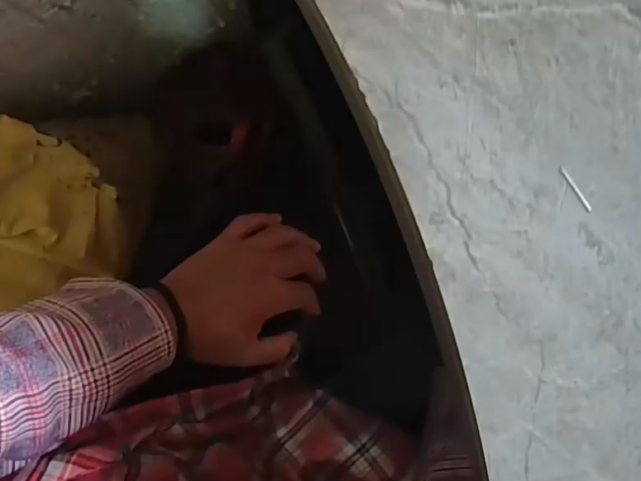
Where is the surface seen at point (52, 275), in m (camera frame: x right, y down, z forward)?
(-0.334, 0.043, 0.573)

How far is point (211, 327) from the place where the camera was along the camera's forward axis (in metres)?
0.355

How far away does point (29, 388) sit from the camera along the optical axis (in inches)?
9.03

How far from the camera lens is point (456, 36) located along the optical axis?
14.3 cm

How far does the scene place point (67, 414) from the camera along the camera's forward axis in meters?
0.262

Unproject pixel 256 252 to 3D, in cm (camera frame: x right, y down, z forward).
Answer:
(-4.9, 0.9, 38.8)

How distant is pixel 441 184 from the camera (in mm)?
150

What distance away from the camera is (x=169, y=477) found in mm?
340

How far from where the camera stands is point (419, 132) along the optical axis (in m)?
0.147

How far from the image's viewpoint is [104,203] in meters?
0.593

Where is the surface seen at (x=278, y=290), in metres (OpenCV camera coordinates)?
(-0.032, 0.038, 0.385)

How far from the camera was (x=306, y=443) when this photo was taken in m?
0.477

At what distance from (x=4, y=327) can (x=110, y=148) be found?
48.0 cm
